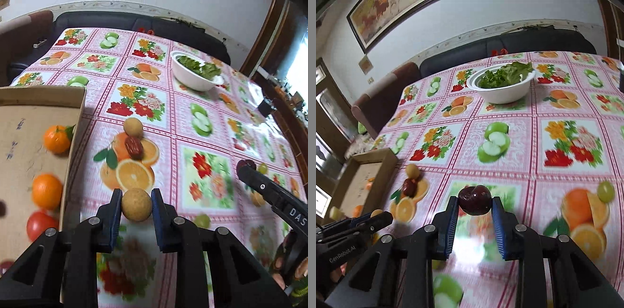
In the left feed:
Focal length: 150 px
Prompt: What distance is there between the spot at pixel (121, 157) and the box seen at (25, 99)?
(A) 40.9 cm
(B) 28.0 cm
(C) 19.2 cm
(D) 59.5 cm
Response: (C) 19.2 cm

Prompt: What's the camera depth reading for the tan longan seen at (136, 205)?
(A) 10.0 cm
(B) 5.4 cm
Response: (A) 10.0 cm

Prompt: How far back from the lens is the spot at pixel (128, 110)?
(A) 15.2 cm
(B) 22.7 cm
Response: (B) 22.7 cm

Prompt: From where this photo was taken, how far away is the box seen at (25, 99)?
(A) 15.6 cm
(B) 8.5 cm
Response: (A) 15.6 cm

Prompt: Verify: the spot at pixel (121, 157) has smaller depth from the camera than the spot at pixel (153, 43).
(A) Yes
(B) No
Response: (A) Yes

